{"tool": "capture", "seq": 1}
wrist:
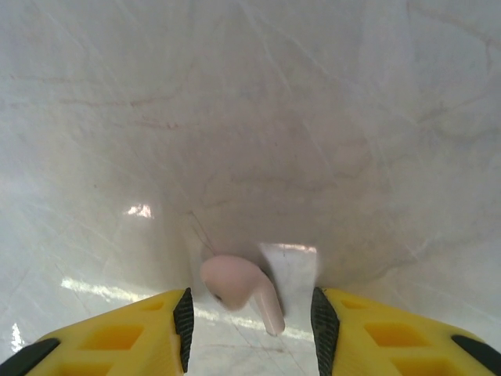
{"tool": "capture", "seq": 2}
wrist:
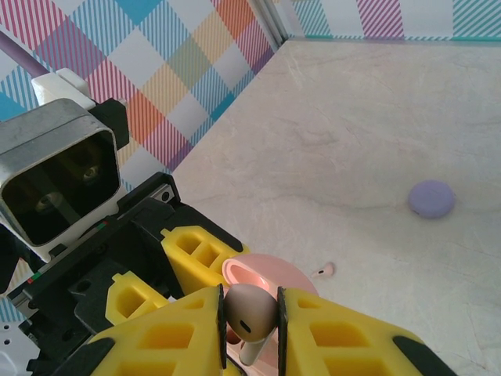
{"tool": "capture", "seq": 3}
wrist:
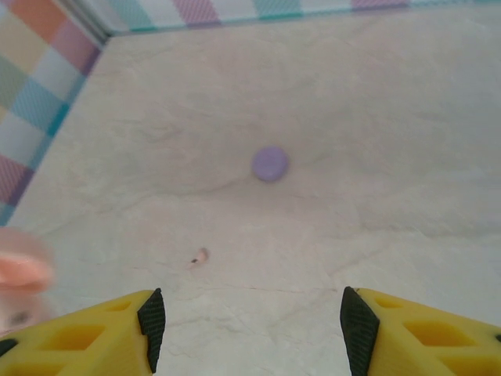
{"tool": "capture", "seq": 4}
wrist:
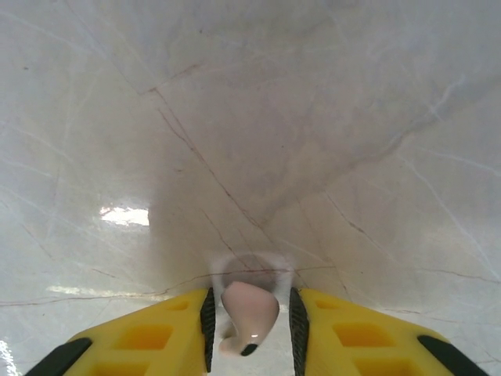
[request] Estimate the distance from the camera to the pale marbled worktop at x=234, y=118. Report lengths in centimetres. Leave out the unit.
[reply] 6.9
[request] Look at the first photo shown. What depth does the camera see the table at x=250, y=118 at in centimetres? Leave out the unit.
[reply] 7.1
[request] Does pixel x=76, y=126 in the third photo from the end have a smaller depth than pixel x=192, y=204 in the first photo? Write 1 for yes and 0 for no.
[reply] 0
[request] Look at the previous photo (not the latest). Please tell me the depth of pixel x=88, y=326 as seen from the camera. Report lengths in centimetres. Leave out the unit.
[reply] 6.9
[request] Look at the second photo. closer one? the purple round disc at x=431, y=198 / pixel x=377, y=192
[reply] purple round disc at x=431, y=198
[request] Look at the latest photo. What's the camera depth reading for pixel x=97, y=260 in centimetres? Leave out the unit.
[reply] 8.8
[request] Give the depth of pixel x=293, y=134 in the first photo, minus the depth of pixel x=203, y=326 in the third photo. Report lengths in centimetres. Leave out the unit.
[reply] -31.1
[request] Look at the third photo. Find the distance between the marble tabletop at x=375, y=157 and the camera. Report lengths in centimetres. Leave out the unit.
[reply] 39.1
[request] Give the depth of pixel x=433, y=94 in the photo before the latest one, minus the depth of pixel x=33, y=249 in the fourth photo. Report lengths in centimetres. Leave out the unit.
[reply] 31.1
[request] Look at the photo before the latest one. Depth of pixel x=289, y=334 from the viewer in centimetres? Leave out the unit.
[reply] 34.5
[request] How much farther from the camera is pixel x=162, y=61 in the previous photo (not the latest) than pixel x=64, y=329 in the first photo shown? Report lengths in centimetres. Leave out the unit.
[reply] 56.3
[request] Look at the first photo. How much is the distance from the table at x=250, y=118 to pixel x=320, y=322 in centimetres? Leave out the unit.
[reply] 5.7
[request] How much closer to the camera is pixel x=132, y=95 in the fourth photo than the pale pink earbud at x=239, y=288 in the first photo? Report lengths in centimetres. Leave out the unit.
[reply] 2.1
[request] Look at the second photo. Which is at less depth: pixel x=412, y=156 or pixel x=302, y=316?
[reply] pixel x=302, y=316
